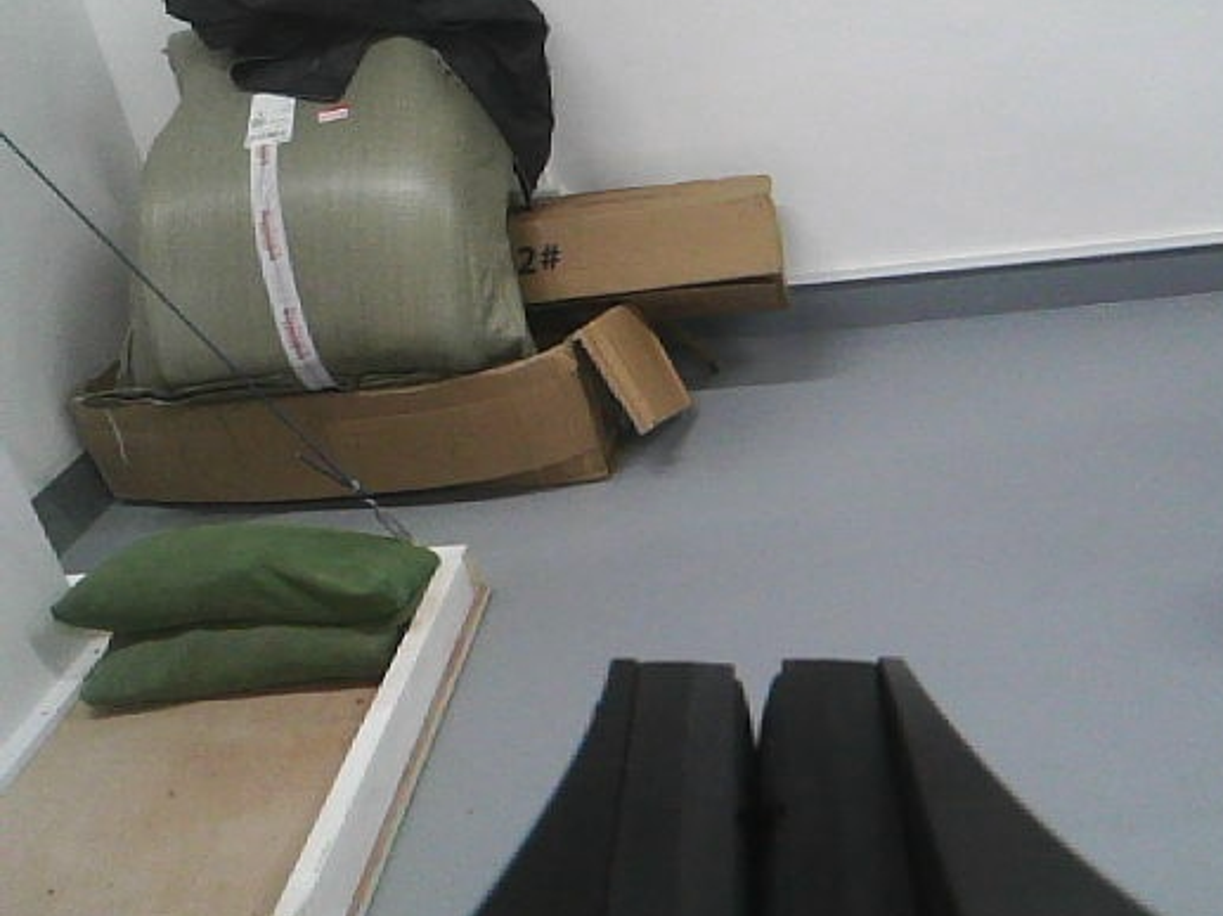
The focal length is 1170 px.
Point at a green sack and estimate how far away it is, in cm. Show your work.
Location: (206, 573)
Endpoints: (80, 581), (435, 569)
Apparent size = √((435 - 80)² + (581 - 569)²) = 355 px
True size ≈ 46.0 cm
Depth = focal length × true size / apparent size = 1170 × 46.0 / 355 = 151.6 cm
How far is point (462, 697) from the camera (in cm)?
155.3
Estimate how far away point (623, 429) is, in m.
2.162
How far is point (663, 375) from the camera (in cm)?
210.9
